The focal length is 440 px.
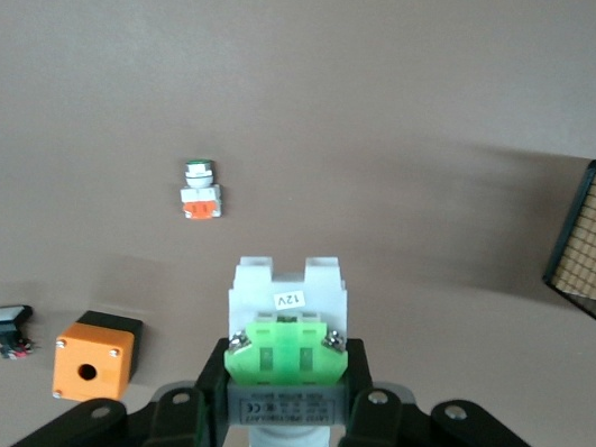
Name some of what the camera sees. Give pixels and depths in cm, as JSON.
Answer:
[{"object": "button", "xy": [287, 344], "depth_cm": 13.5}]

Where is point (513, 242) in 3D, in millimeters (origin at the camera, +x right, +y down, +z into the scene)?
(259, 22, 510)

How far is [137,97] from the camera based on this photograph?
1.565 ft

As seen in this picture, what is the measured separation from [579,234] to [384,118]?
262 millimetres

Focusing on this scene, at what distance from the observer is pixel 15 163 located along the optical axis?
49.8 cm

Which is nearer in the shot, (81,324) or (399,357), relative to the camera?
(81,324)

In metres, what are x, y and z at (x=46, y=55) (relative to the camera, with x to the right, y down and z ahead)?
(-0.268, -0.179, 0.468)

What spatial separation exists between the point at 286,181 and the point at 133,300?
0.239m

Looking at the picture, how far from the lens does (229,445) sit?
0.592 meters

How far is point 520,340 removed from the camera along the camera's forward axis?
54.3 centimetres

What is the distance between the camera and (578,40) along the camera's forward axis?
45.1 centimetres

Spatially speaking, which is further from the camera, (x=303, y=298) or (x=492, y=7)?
(x=492, y=7)

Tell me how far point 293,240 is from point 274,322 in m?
0.380

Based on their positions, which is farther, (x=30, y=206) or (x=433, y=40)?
(x=30, y=206)

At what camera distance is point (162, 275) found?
530mm

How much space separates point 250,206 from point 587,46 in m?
0.411

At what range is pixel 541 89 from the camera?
46.4 cm

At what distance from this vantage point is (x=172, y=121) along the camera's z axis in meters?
0.483
